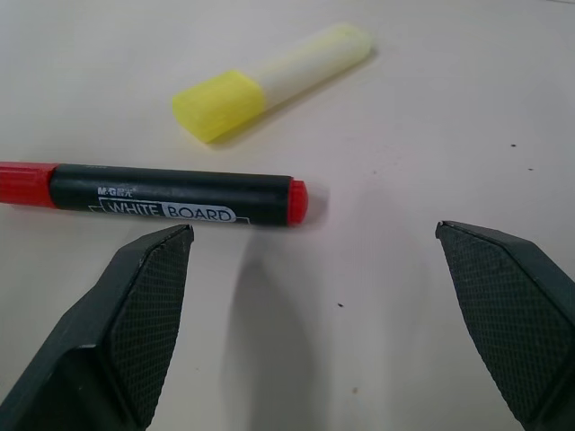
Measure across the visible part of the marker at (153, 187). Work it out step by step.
True span ≈ 1.7 cm
Edges: (152, 216), (155, 169)
Apparent span = √((155 - 152)² + (216 - 169)²) = 47 px
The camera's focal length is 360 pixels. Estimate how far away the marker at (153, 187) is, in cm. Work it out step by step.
Depth = focal length × true span / apparent span = 360 × 1.7 / 47 = 13.0 cm
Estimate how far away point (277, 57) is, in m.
0.156
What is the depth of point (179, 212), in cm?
12.5
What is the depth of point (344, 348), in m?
0.104
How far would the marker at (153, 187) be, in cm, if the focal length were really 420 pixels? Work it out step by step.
Depth = focal length × true span / apparent span = 420 × 1.7 / 47 = 15.2 cm
